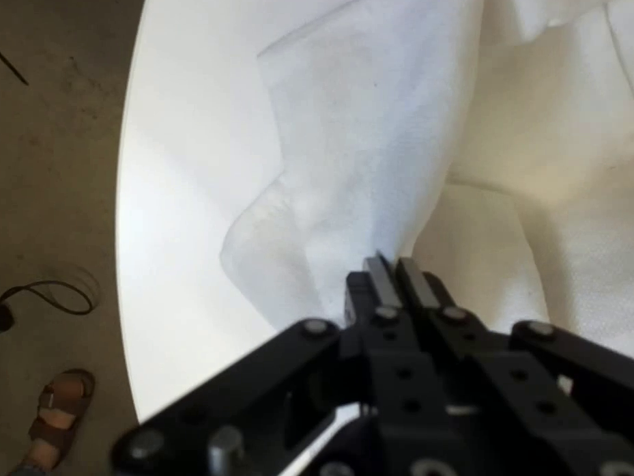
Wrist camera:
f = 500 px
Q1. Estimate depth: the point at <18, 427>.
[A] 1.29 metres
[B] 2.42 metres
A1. A

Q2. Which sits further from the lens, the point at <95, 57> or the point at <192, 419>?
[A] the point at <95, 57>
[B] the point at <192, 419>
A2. A

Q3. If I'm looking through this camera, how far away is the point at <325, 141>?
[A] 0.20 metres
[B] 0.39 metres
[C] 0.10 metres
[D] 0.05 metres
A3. A

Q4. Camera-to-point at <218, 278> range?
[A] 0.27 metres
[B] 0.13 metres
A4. A

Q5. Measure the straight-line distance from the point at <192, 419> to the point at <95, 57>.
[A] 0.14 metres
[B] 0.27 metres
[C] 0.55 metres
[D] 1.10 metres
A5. D

